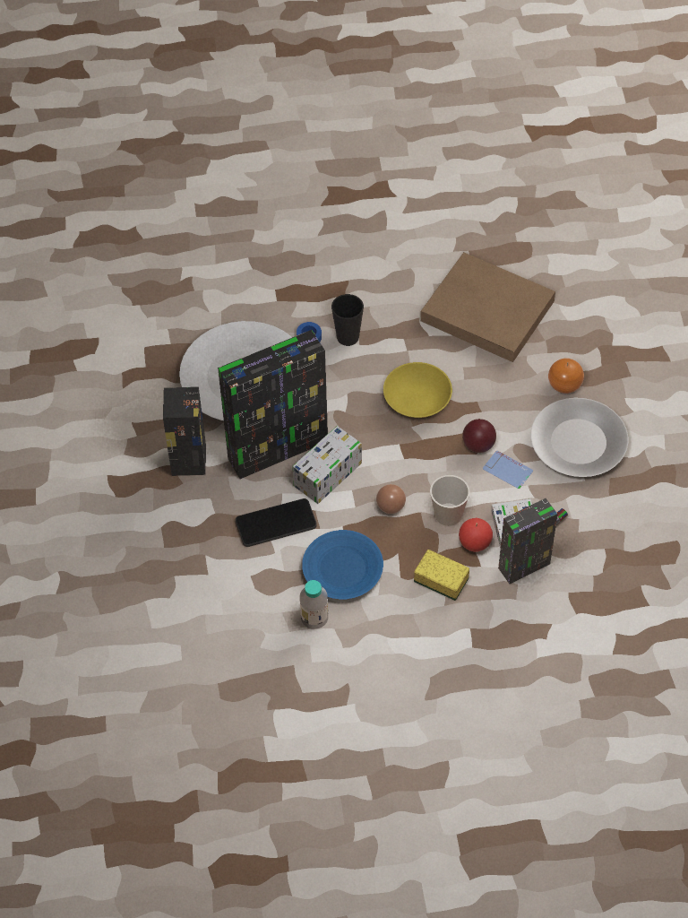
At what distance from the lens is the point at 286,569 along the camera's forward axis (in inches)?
138.05

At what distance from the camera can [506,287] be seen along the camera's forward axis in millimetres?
3854

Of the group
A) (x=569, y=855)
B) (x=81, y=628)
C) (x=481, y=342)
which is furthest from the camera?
(x=481, y=342)

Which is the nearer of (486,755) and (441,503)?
(486,755)

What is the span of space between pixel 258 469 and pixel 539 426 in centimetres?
56.5

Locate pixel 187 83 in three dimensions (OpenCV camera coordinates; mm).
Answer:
(-360, -864, 4260)

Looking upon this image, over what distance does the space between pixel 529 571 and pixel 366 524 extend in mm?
327

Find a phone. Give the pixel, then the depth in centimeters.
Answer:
(276, 523), 355.7 centimeters

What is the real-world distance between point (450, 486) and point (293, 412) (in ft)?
1.089

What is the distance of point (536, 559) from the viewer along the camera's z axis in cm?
346.0

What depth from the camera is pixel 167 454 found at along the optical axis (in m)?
3.663

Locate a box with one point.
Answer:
(527,541)

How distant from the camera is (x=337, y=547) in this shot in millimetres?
3527

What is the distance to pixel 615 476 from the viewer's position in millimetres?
3620

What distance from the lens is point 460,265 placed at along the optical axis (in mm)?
3890

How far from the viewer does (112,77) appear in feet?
14.025

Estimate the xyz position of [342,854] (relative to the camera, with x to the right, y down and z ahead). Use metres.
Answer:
(-0.002, 0.680, 3.177)

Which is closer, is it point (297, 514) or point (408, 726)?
point (408, 726)

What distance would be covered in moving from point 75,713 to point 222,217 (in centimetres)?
121.8
